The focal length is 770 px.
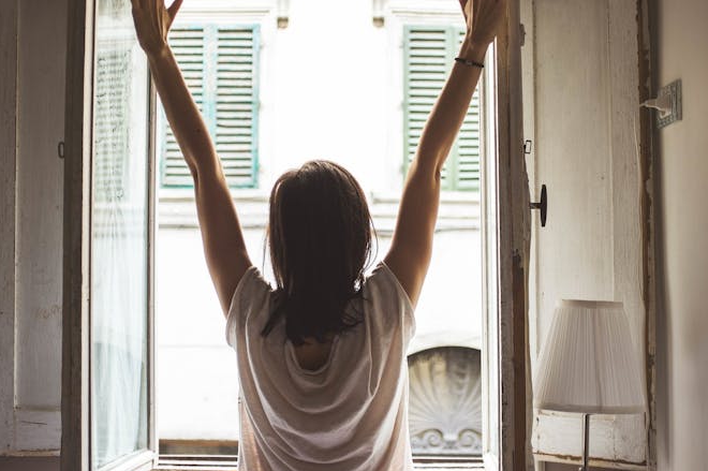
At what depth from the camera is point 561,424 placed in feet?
7.73

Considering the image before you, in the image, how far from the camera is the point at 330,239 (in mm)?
1184

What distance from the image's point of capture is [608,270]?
2322 millimetres

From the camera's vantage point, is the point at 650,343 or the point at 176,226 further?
the point at 176,226

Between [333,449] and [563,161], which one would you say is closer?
[333,449]

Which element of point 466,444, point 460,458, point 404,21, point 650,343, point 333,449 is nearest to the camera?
point 333,449

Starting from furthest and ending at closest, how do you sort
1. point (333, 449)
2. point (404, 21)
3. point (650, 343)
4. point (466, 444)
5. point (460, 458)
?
point (466, 444)
point (404, 21)
point (460, 458)
point (650, 343)
point (333, 449)

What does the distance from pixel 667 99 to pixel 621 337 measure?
27.5 inches

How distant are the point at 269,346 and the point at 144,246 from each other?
4.49 feet

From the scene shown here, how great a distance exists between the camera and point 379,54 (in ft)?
15.7

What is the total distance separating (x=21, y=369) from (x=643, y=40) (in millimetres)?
2202

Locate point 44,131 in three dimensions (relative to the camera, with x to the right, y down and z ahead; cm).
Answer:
(-102, -34, 253)

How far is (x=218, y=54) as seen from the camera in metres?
4.50

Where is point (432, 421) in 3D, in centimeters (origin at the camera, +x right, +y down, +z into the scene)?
(58, 136, 559)

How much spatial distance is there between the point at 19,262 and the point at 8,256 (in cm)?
4

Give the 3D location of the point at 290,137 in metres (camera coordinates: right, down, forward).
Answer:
(-0.41, -0.63, 4.94)

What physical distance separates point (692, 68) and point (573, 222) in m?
0.60

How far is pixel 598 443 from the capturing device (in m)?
2.30

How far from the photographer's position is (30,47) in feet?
8.32

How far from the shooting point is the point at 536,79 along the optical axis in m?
2.45

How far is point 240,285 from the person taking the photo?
123 centimetres

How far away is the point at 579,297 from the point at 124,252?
4.56ft

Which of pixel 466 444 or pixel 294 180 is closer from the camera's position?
pixel 294 180
